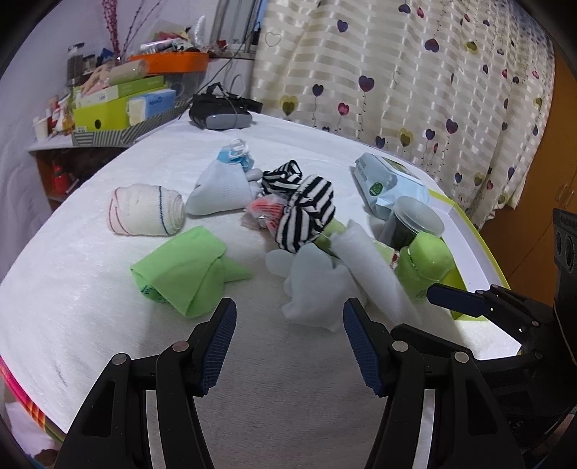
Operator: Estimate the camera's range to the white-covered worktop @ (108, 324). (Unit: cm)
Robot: 12.0 cm
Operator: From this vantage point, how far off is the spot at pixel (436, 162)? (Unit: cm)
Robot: 78.6 cm
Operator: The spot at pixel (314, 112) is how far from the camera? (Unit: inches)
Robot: 26.4 in
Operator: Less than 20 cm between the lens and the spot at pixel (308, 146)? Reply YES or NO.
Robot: NO
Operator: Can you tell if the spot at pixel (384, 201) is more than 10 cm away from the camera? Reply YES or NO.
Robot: YES
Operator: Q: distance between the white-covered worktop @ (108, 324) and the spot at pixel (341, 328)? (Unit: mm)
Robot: 187 mm
